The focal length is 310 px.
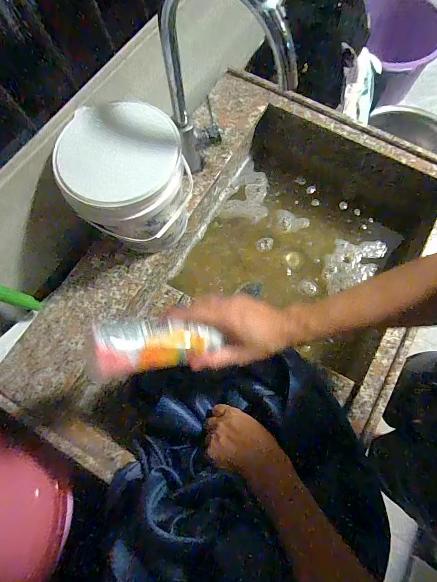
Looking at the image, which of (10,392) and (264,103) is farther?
(264,103)

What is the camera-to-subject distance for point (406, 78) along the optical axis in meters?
0.960

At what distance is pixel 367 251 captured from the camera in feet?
2.243

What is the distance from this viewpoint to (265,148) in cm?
73.2

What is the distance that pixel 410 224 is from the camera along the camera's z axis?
66.9cm

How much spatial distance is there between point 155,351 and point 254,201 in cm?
50.4

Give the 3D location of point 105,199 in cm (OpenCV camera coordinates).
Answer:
(-14.8, -12.4, 42.0)

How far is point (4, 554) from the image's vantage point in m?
0.486

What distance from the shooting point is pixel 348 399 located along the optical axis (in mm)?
506

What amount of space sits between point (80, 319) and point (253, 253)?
1.371 feet

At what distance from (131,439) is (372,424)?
39.2cm

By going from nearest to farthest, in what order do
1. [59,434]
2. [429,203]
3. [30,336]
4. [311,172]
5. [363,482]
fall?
1. [363,482]
2. [59,434]
3. [30,336]
4. [429,203]
5. [311,172]

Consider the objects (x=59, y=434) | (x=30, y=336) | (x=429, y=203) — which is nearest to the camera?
(x=59, y=434)

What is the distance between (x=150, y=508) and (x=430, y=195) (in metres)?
0.771

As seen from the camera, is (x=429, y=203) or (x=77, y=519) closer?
(x=77, y=519)

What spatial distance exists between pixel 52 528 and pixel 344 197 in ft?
2.860

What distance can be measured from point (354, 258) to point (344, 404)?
34.1cm

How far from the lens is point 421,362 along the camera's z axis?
480mm

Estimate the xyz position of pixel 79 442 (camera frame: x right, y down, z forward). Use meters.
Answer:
(-0.221, 0.243, 0.511)

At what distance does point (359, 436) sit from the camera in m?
0.464

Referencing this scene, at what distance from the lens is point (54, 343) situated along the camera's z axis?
562 millimetres

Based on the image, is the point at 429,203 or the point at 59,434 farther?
the point at 429,203

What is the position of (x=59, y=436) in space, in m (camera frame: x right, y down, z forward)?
(-0.252, 0.232, 0.513)
